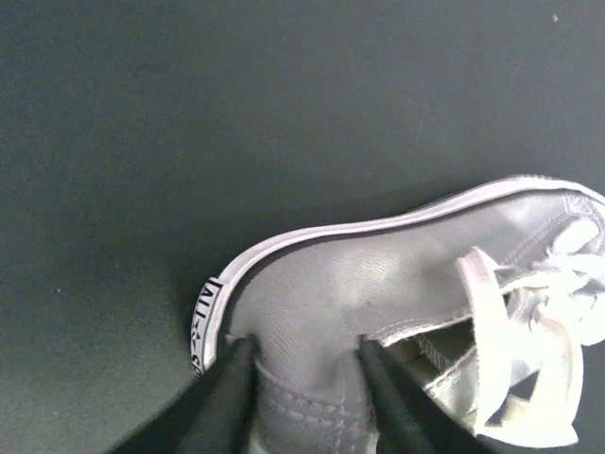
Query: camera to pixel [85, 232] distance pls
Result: ~111 mm.
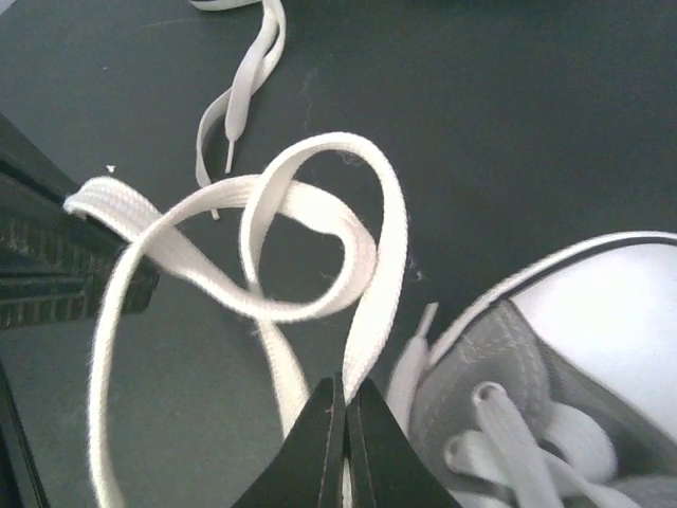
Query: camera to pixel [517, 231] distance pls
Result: ~166 mm.
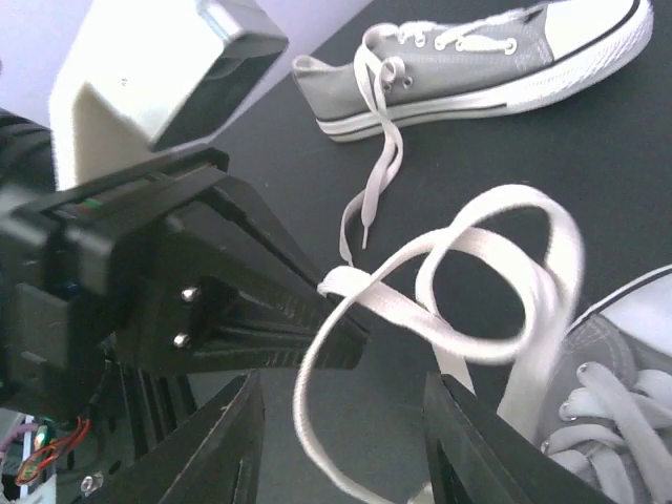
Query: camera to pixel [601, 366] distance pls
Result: ~144 mm.
